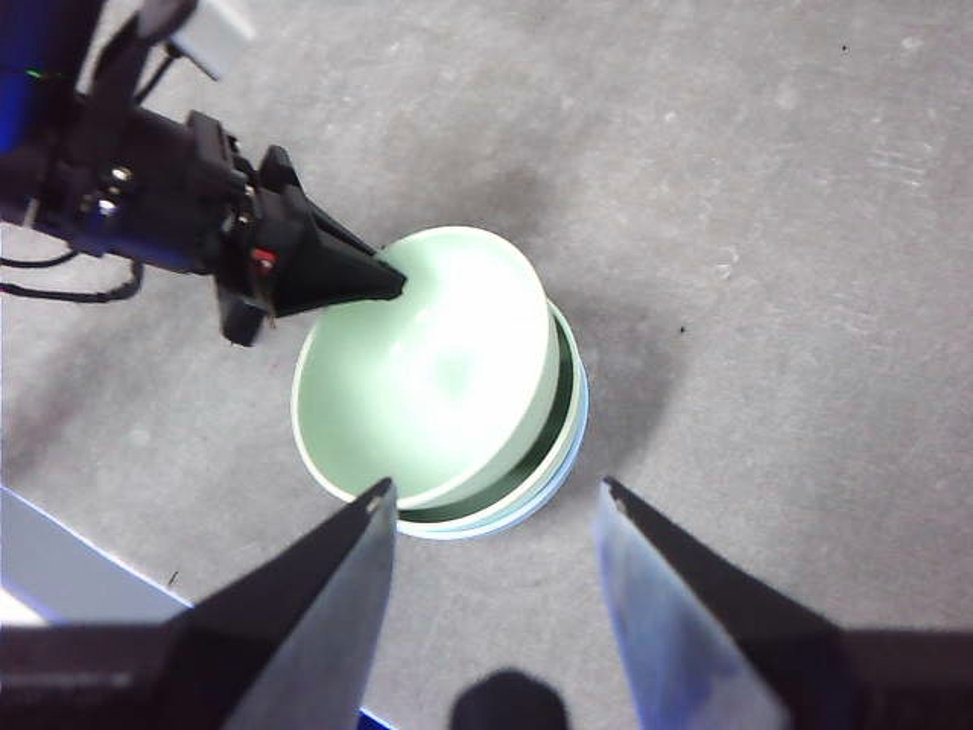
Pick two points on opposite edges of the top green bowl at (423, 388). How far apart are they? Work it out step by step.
True size ≈ 13.3 cm
Opposite edges: (324, 485), (533, 271)
Apparent size = √((533 − 324)² + (485 − 271)²) = 299 px
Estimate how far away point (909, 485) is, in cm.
32.9
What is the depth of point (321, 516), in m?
0.399
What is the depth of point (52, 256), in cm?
56.6
